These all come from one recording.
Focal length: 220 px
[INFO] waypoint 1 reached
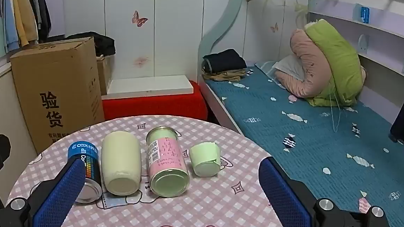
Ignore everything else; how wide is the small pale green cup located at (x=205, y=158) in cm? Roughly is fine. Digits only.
6
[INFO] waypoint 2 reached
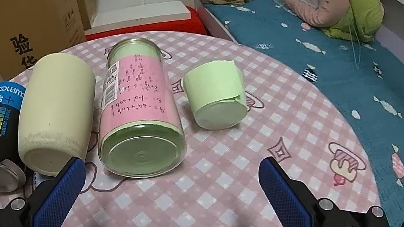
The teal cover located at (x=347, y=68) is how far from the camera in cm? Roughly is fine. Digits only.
76
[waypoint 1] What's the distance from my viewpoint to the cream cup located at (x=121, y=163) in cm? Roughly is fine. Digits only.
34
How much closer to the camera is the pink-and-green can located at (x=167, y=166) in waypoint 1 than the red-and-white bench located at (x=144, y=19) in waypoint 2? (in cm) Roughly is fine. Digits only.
95
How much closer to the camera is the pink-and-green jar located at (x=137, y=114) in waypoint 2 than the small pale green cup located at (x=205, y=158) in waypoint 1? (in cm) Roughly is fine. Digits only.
23
